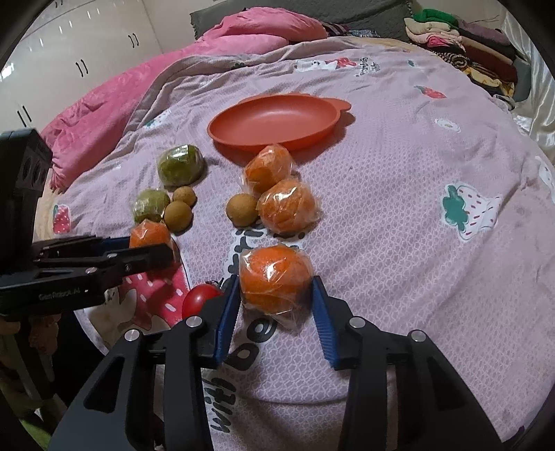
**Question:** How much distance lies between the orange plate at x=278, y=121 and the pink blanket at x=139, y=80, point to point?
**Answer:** 44.3cm

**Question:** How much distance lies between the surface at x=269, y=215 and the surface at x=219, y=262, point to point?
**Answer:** 4.9cm

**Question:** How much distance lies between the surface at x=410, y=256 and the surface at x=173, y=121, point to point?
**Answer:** 39.5cm

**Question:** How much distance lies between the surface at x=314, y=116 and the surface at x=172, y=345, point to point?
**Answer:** 25.3cm

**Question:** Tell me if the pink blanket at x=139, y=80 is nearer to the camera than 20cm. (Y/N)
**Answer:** N

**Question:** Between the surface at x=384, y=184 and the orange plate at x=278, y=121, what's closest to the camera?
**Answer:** the surface at x=384, y=184

